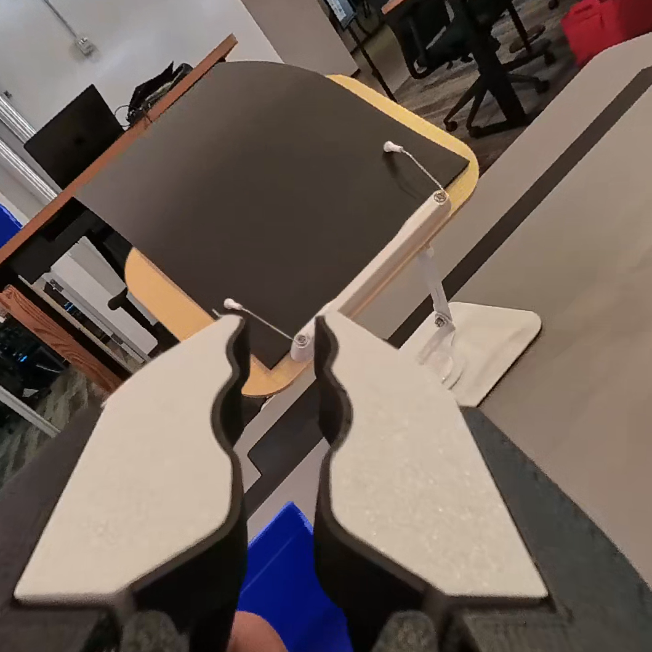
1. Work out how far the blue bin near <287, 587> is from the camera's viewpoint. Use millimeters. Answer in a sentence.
The estimated depth of the blue bin near <287, 587> from the camera is 415 mm.
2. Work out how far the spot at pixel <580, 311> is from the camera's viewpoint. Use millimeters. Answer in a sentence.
The estimated depth of the spot at pixel <580, 311> from the camera is 525 mm.
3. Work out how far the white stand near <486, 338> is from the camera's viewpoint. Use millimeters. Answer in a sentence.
The estimated depth of the white stand near <486, 338> from the camera is 579 mm.
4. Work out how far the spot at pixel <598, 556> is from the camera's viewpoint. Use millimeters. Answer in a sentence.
The estimated depth of the spot at pixel <598, 556> from the camera is 68 mm.
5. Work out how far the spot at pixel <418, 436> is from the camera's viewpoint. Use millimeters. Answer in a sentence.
The estimated depth of the spot at pixel <418, 436> from the camera is 87 mm.
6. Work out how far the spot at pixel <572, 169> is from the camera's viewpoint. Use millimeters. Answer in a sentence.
The estimated depth of the spot at pixel <572, 169> from the camera is 735 mm.
